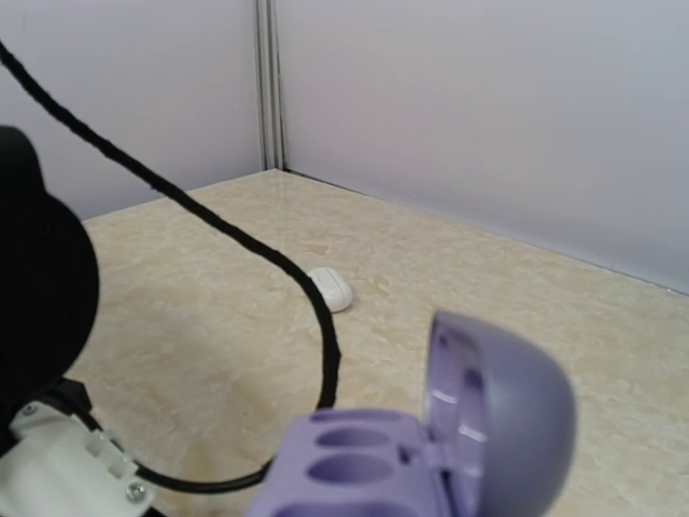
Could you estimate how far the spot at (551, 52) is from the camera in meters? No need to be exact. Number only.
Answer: 0.60
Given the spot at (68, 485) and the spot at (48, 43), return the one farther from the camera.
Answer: spot at (48, 43)
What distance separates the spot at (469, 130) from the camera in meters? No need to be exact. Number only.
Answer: 0.73
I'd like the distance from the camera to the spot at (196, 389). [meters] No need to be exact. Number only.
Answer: 0.41
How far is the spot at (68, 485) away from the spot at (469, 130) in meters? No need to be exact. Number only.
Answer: 0.66
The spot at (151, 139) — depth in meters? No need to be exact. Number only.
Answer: 0.87
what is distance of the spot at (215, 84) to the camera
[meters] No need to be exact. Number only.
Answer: 0.92
